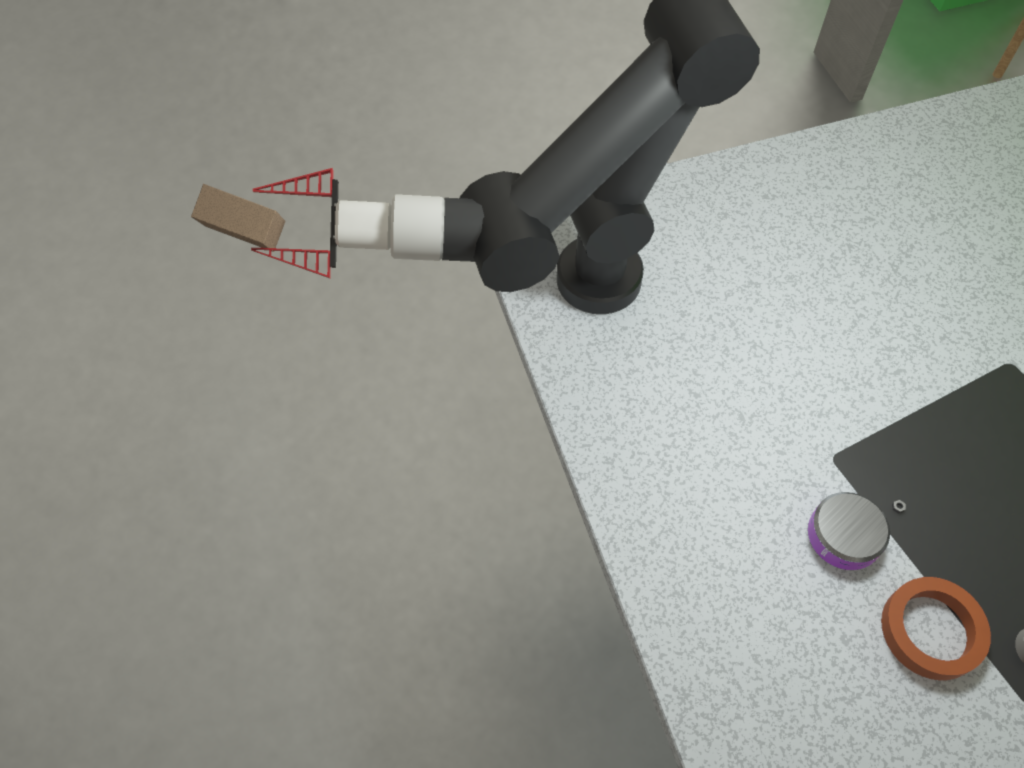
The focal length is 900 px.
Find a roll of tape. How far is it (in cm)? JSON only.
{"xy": [959, 606], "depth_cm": 99.2}
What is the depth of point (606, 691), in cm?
177.1
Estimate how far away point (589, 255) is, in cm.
110.8
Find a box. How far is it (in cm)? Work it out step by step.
Location: (238, 217)
Edge pixels: (196, 202), (280, 233)
Apparent span = sqrt((280 - 196)^2 + (233 - 202)^2) = 90 px
Actual span: about 8.9 cm
Depth = focal length * actual span / apparent span = 900 * 8.9 / 90 = 89.0 cm
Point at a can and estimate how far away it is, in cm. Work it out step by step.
Location: (848, 531)
Edge pixels: (821, 557), (875, 504)
Apparent span = sqrt((875 - 821)^2 + (557 - 504)^2) = 76 px
Actual span: about 8.9 cm
Depth = focal length * actual span / apparent span = 900 * 8.9 / 76 = 105.4 cm
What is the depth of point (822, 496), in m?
1.079
